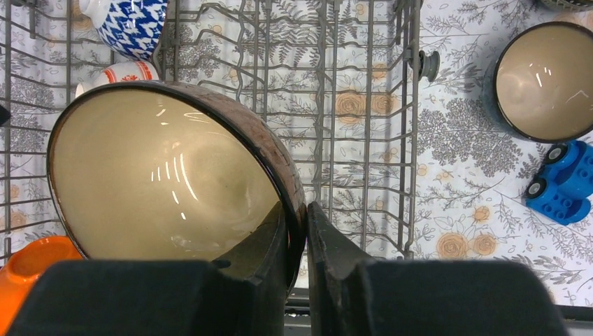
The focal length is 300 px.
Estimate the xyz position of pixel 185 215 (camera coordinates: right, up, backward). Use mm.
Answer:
(-71, -27, -187)

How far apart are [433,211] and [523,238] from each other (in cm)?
11.8

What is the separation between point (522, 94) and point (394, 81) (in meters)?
0.149

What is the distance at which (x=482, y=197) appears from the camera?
1.241 feet

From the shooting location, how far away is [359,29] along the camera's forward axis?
37.6 centimetres

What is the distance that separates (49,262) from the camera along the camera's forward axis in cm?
30.3

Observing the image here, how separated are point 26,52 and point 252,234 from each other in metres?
0.439

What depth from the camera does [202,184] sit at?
0.611 feet

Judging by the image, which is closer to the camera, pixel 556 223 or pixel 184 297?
pixel 184 297

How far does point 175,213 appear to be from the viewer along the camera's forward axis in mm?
186

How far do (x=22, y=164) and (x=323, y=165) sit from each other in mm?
396

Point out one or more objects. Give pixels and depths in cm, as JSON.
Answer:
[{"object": "blue toy block", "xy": [562, 181], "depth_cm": 34.5}]

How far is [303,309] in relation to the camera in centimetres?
39.0

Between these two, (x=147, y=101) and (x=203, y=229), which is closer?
(x=147, y=101)

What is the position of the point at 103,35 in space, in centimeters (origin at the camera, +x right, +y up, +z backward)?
(-20.6, 14.3, -31.5)

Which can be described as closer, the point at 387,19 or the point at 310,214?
the point at 310,214

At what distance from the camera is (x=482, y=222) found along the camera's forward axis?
1.244 feet

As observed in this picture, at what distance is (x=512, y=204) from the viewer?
1.238ft
